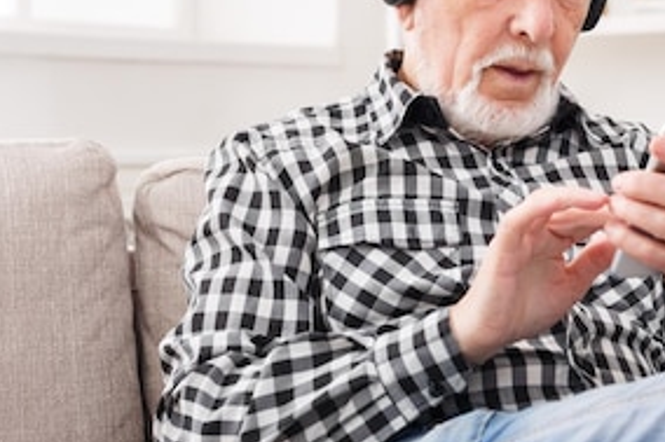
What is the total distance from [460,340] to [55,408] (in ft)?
1.50

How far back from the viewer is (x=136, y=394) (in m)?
1.90

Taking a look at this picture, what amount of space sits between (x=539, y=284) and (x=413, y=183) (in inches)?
11.9

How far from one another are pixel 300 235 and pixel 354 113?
0.19m

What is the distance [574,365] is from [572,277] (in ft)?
0.61

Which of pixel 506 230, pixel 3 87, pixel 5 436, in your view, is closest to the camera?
pixel 506 230

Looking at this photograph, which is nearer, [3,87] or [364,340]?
[364,340]

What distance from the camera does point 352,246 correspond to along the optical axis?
1.80 meters

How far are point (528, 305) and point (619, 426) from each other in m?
0.19

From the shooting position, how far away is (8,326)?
6.08 ft

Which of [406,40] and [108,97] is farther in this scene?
[108,97]

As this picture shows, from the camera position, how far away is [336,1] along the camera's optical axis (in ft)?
11.3

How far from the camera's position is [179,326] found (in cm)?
176

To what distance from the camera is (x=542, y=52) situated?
186 cm

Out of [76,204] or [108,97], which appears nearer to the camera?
[76,204]

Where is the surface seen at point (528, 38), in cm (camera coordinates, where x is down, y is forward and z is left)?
(-18, 186, -20)

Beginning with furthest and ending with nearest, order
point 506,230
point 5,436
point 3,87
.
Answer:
point 3,87 → point 5,436 → point 506,230

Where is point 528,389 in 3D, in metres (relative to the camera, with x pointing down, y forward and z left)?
(0.16, 1.72, -0.18)

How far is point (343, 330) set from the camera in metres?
1.76

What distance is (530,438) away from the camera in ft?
4.80

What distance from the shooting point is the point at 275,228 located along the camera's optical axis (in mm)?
1783

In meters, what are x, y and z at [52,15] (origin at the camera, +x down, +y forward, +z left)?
(-0.36, 3.28, 0.48)

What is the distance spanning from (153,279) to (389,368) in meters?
0.43
